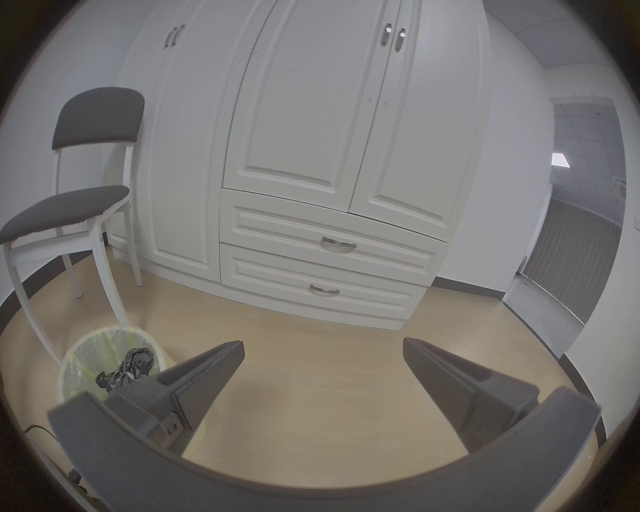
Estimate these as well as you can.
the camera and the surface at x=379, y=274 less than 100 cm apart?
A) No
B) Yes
B
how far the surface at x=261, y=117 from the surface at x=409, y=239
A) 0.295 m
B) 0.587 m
B
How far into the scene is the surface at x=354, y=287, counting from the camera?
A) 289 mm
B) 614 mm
B
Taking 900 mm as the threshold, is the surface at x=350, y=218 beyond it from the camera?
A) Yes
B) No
B
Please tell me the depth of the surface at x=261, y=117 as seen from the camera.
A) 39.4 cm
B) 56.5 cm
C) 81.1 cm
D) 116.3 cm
A
